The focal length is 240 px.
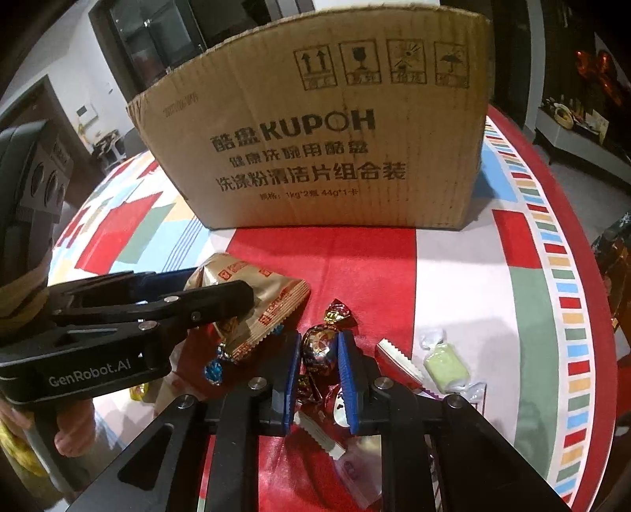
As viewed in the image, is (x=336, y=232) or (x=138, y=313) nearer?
(x=138, y=313)

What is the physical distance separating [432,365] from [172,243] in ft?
0.887

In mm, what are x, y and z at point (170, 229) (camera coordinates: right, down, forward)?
(-183, -51, 256)

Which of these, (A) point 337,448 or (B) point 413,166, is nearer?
(A) point 337,448

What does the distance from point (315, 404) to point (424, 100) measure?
163 mm

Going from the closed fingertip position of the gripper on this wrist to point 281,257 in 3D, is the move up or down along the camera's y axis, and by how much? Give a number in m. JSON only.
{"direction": "up", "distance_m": 0.047}

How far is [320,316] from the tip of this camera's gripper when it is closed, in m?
0.023

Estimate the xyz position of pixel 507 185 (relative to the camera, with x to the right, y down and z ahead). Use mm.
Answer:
(188, -86, 177)

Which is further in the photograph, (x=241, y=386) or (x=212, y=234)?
(x=212, y=234)

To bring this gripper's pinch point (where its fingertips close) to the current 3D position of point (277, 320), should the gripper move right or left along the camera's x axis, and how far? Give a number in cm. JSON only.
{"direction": "left", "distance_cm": 2.5}

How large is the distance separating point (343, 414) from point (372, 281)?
3.42 inches

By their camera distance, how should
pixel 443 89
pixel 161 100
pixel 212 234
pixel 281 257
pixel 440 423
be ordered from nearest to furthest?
pixel 440 423 < pixel 443 89 < pixel 161 100 < pixel 281 257 < pixel 212 234

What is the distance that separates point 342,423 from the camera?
0.096 metres

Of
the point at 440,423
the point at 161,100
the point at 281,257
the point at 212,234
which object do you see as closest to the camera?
the point at 440,423

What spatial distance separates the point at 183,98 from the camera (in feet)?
0.336

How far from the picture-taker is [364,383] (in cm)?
7.8

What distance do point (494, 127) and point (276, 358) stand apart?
0.402 meters

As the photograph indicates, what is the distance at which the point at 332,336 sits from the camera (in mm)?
119

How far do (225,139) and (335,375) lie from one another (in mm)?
154

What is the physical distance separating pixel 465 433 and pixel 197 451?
8.0 centimetres

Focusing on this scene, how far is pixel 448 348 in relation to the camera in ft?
0.366

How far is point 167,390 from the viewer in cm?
13.9

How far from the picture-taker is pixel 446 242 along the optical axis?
6.29 inches

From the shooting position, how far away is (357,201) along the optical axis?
0.160 metres

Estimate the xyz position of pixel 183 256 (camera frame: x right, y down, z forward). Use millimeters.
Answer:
(-137, -14, 219)

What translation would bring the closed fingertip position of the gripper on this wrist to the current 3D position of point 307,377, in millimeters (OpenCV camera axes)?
(-7, 18, -13)

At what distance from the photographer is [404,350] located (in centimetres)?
12.7
